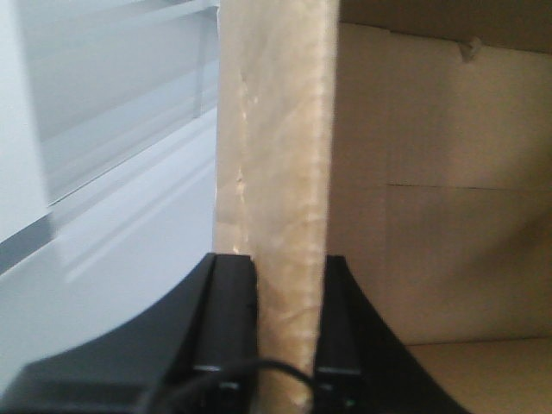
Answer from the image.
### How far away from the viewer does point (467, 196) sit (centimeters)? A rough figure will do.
approximately 37 centimeters

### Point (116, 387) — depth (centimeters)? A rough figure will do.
approximately 6 centimeters

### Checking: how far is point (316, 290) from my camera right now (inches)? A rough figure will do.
approximately 3 inches

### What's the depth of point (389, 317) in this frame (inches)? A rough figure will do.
approximately 14 inches

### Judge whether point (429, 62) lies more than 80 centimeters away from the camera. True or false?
false

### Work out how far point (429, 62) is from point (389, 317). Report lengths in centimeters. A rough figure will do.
approximately 21 centimeters

